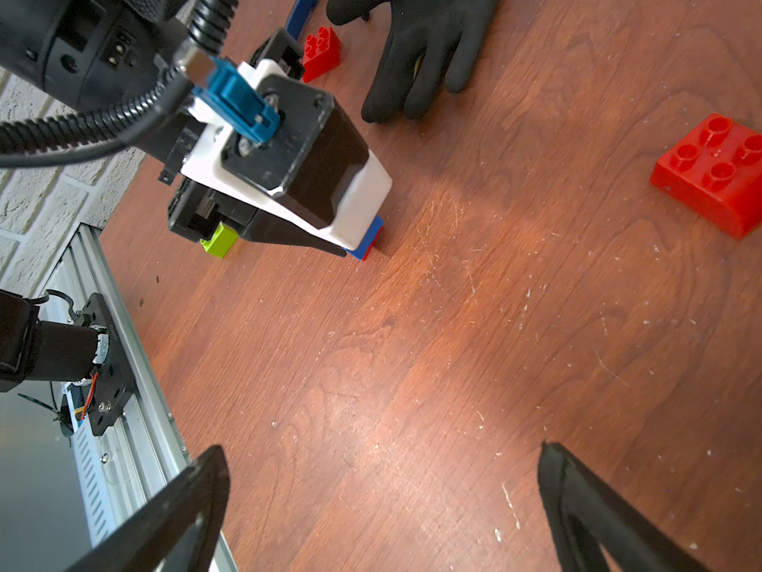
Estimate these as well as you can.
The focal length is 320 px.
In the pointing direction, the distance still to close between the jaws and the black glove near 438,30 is 245 mm.
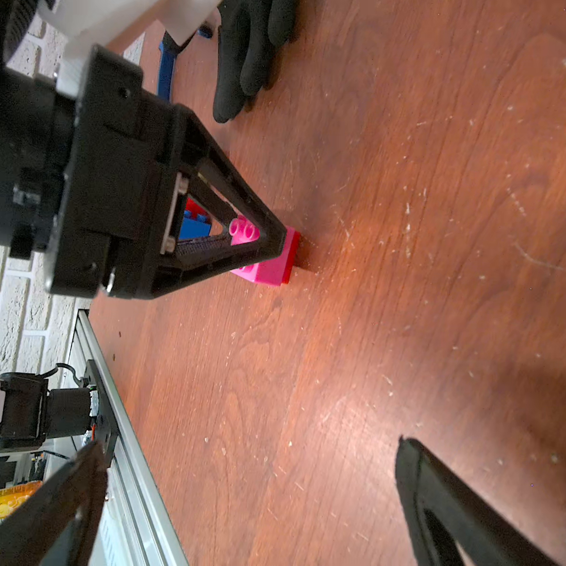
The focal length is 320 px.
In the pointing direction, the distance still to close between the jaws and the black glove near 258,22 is 224 mm.
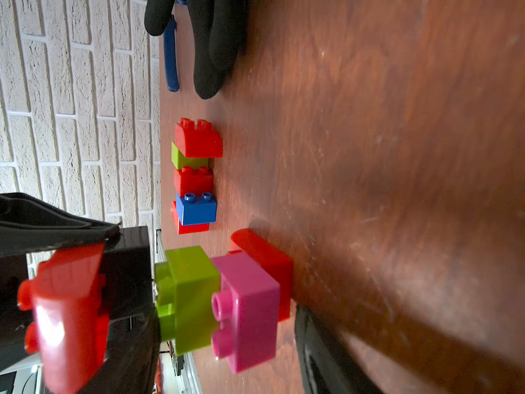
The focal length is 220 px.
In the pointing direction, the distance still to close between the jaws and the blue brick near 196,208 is 107 mm.
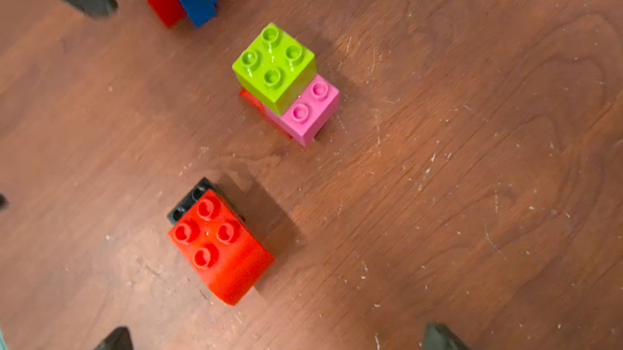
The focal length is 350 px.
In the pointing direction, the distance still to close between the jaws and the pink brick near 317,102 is 115 mm.
